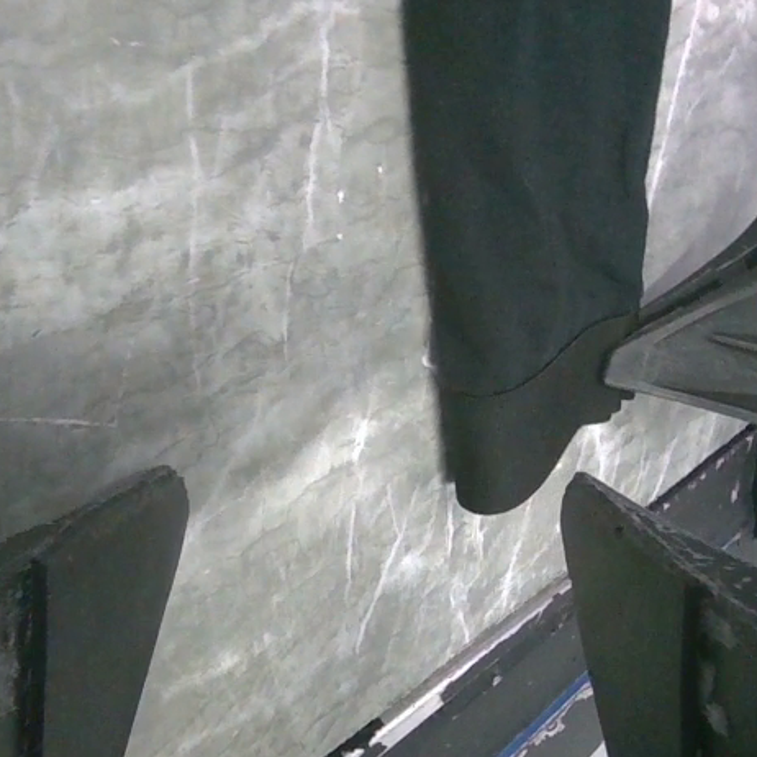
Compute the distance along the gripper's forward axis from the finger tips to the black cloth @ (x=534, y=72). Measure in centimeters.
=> 10.6 cm ahead.
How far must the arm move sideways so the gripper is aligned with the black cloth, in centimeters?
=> I'd say 4.2 cm to the right.
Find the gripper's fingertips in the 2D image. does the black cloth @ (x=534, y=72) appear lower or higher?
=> The black cloth @ (x=534, y=72) is higher in the 2D image.
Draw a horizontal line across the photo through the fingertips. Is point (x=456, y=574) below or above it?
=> Point (x=456, y=574) appears below the fingertips in the photo.
